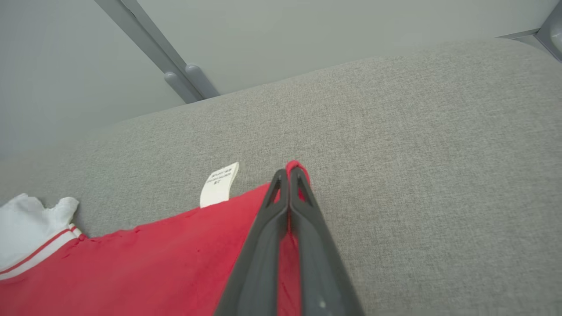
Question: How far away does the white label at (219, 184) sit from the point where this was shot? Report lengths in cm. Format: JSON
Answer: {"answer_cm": 15.0}

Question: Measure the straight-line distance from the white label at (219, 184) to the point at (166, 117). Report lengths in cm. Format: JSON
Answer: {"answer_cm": 20.7}

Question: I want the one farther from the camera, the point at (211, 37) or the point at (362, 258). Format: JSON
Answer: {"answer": "point at (211, 37)"}

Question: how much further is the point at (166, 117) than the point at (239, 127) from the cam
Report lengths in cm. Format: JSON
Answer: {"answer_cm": 5.0}

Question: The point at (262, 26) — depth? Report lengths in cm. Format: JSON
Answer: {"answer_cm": 49.3}

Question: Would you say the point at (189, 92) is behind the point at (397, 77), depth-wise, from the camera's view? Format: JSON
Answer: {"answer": true}

